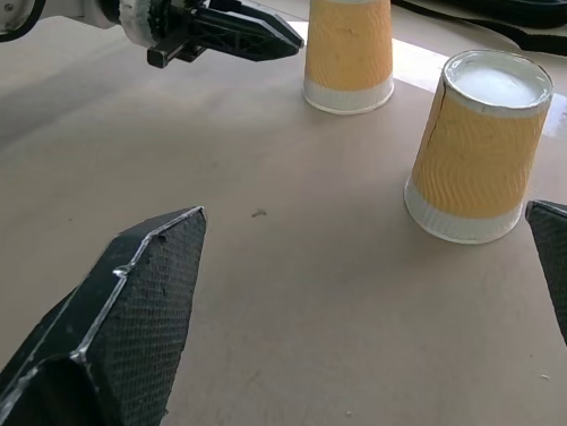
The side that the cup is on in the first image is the right.
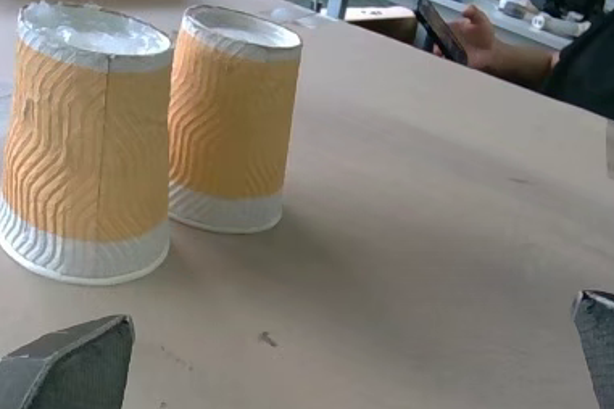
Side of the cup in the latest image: left.
